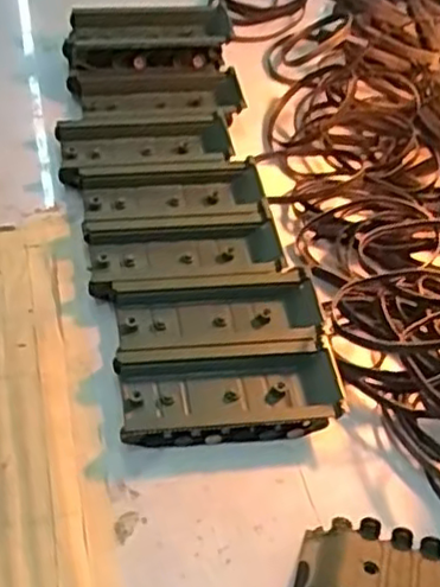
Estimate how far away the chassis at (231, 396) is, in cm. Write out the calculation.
Edge pixels: (122, 425), (342, 385)
Actual size ~ 10.2 cm
Apparent size = sqrt((342 - 122)**2 + (425 - 385)**2) = 224 px
Focal length ~ 740 px
Distance from the camera = focal length * actual size / apparent size = 740 * 10.2 / 224 = 33.7 cm
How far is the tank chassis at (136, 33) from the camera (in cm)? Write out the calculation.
Edge pixels: (65, 39), (231, 35)
Actual size ~ 10.5 cm
Apparent size = sqrt((231 - 65)**2 + (39 - 35)**2) = 166 px
Distance from the camera = focal length * actual size / apparent size = 740 * 10.5 / 166 = 46.8 cm
